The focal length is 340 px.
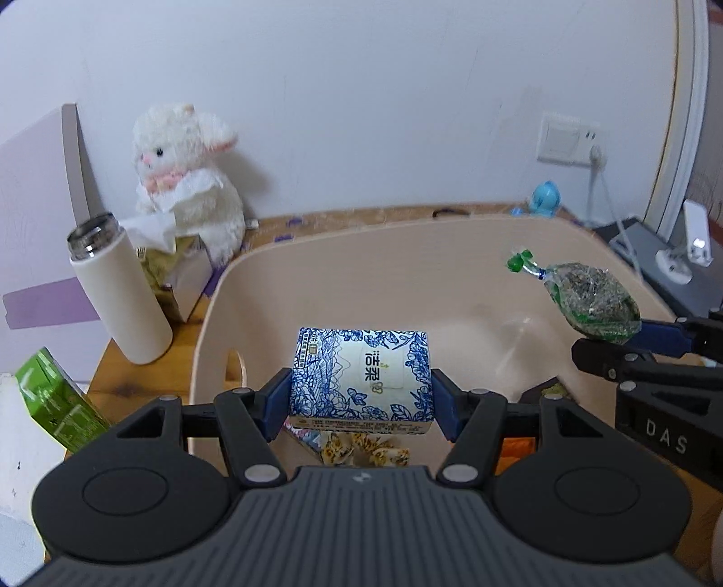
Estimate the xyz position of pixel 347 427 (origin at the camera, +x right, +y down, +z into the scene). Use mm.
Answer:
(-7, 58, 136)

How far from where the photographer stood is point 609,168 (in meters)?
0.529

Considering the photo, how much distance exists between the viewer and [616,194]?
1.865ft

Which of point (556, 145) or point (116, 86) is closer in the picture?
point (116, 86)

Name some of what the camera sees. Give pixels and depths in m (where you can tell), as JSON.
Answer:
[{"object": "beige bin", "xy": [407, 253], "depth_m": 0.267}, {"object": "flower-printed packet", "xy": [391, 457]}, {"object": "wooden table", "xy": [136, 379], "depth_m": 0.283}, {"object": "green carton", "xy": [59, 402]}, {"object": "white plush rabbit", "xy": [190, 176], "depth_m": 0.363}, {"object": "blue-and-white tissue pack", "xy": [362, 375], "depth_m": 0.140}]

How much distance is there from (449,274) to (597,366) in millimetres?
164

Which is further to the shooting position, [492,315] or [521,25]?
[521,25]

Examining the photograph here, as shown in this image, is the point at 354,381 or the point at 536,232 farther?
the point at 536,232

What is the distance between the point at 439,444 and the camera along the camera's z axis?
239 millimetres

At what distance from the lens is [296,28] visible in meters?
0.349

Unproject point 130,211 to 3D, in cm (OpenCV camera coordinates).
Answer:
(-41.2, -14.3, 48.1)

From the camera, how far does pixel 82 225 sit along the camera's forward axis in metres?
0.226

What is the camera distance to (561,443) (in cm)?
6.2

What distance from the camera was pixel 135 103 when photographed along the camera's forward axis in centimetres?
36.8

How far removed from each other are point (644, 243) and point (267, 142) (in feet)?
2.440

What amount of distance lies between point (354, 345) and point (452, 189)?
46.5 centimetres

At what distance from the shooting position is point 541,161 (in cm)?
51.6

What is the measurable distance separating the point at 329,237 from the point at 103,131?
0.475m
